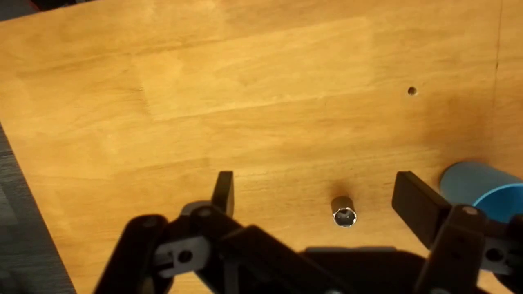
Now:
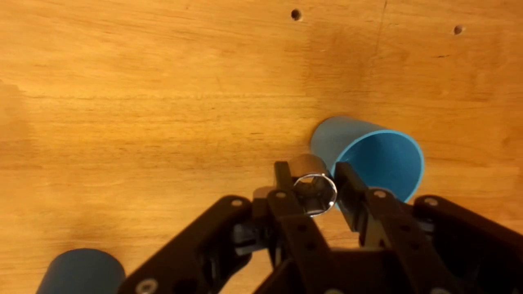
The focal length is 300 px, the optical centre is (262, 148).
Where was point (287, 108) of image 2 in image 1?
[413, 161]
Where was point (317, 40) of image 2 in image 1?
[434, 105]
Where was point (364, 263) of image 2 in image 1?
on the gripper
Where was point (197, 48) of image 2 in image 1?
[335, 129]
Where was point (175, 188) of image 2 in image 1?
[327, 229]
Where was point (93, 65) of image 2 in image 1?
[266, 152]
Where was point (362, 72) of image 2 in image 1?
[482, 122]
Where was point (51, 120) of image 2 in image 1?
[243, 190]
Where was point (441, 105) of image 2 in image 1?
out of view
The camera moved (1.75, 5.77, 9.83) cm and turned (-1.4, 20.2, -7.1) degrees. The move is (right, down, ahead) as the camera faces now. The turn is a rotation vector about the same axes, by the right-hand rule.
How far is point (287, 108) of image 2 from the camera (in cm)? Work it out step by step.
In image 1: (413, 161)
Lens distortion: small
Without the rotation = (413, 161) rotated by (1.4, -20.2, 7.1) degrees = (294, 163)
Shift in y = 163 - 108 = 55 px
Pixels from centre = 163 - 148 = 15 px
Depth = (focal length · move down - pixels from centre · move ahead) / shift = (300 · 5.77 - 15 · 9.83) / 55 = (1731 - 147.45) / 55 = 1583.55 / 55 = 28.8 cm
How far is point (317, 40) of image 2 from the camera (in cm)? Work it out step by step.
In image 1: (434, 105)
Lens distortion: small
Without the rotation = (434, 105) rotated by (1.4, -20.2, 7.1) degrees = (317, 116)
Shift in y = 116 - 40 = 76 px
Pixels from centre = 116 - 148 = -32 px
Depth = (focal length · move down - pixels from centre · move ahead) / shift = (300 · 5.77 - (-32) · 9.83) / 76 = (1731 - (-314.56)) / 76 = 2045.56 / 76 = 26.9 cm
